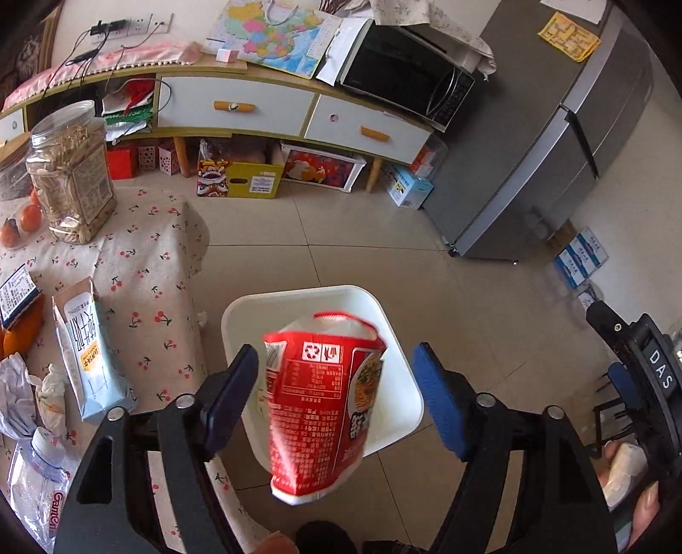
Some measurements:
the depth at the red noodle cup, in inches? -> About 4.5 inches.
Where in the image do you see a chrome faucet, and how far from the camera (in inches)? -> There isn't a chrome faucet in this view.
